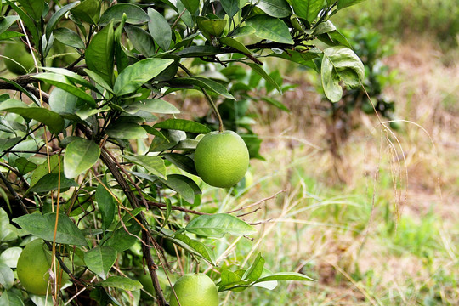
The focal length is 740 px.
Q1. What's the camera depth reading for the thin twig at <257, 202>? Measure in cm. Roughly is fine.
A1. 108 centimeters or so.

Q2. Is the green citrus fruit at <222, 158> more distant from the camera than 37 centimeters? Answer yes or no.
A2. Yes.

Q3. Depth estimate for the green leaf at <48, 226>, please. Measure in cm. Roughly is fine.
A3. Depth: 89 centimeters.

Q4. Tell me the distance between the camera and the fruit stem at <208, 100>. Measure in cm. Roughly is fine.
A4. I'd say 95 centimeters.

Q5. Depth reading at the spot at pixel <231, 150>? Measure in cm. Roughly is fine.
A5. The camera is 90 centimeters from the spot at pixel <231, 150>.

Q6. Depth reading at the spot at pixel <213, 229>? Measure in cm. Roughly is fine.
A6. Its depth is about 93 centimeters.

